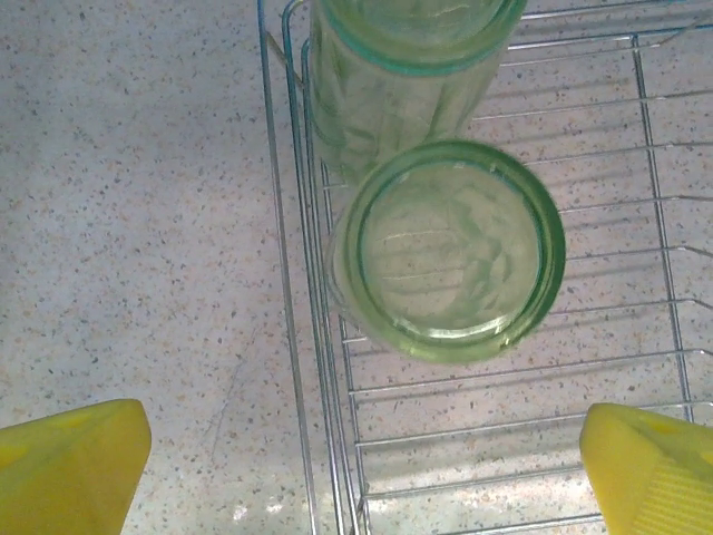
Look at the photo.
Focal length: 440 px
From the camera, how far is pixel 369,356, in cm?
Approx. 27.4cm.
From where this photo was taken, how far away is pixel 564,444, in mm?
Approx. 274mm.
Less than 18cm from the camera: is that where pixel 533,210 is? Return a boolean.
True
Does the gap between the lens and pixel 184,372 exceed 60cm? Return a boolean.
False
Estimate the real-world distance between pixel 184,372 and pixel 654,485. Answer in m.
Approx. 0.257m.
